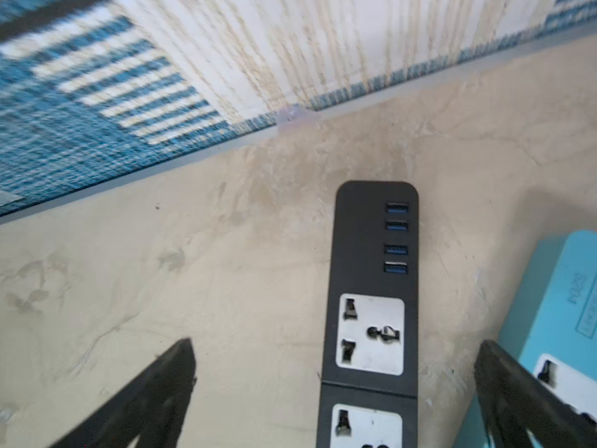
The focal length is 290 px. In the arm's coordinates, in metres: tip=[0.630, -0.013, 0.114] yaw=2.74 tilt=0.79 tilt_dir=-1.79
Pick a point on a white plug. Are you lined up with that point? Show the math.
White plug: at (370, 345)
Where the gripper would land if lowered vertically: (359, 338)
Gap right in the image ≈ 0.006 m
Gap up in the image ≈ -0.003 m
Image right, in the arm's axes = (cos(yaw), sin(yaw)) = (cos(2.74), sin(2.74)) = (-0.920, 0.391)
Image up, in the arm's axes = (-sin(yaw), cos(yaw)) = (-0.391, -0.920)
Move = gap right × image right + gap up × image up = 0.006 × (-0.920, 0.391) + (-0.003) × (-0.391, -0.920) = (-0.004, 0.005) m
Goal = tip + move = (0.630, -0.013) + (-0.004, 0.005) = (0.626, -0.008) m
Length of the move = √((-0.004)² + 0.005²) = 0.006 m
Lined up (within 0.02 m)? 0.006 < 0.02, so yes
